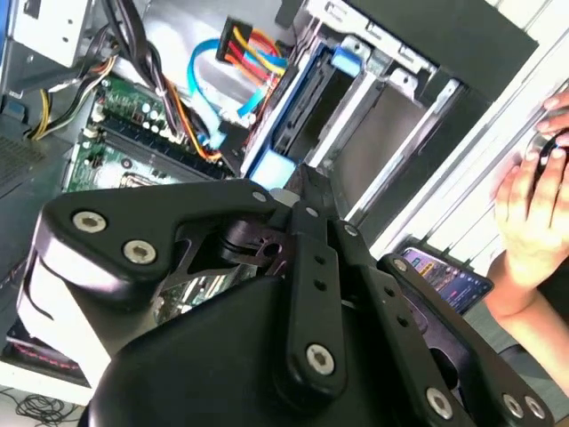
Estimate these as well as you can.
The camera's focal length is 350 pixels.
Input: Depth estimate for the spot at pixel <297, 151>, please.
A: 23.5 cm
B: 11.2 cm
Output: A
Input: Depth estimate for the spot at pixel <54, 382>, please.
A: 78.0 cm
B: 50.4 cm
C: 32.6 cm
D: 120.6 cm
Output: C
Input: Depth estimate for the spot at pixel <320, 121>, please.
A: 22.5 cm
B: 37.3 cm
Output: A
